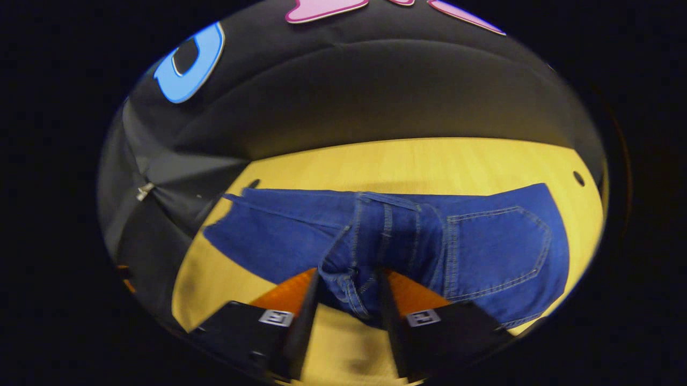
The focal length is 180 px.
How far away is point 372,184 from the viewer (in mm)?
290

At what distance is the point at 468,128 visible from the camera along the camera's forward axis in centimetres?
26.4

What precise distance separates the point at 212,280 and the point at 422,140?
1.876 ft

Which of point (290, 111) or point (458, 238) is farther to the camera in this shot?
point (290, 111)

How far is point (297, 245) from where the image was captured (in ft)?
0.725

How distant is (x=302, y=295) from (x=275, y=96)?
0.349 meters

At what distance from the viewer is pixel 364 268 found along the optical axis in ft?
0.520

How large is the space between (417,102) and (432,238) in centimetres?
25.7

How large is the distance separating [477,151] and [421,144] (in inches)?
4.92

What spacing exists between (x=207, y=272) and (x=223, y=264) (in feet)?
0.240

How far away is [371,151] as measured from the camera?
35.2 centimetres

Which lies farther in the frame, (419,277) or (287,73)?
(287,73)

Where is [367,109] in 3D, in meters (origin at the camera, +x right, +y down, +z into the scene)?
(0.042, -0.184, 0.279)

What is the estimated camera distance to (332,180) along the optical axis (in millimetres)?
331

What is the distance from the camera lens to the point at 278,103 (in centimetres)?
27.3

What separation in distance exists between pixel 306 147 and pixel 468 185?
0.371 meters

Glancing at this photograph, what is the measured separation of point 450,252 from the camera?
0.145m

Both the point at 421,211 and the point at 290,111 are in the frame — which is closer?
the point at 421,211

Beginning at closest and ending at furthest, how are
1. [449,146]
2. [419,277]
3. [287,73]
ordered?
[419,277]
[287,73]
[449,146]

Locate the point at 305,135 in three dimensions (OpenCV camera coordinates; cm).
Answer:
(-9.0, -16.0, 36.6)

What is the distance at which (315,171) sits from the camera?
1.214 ft

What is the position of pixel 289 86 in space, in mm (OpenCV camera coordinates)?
(-98, -224, 235)

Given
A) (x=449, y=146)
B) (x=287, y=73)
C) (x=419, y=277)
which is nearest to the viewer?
(x=419, y=277)
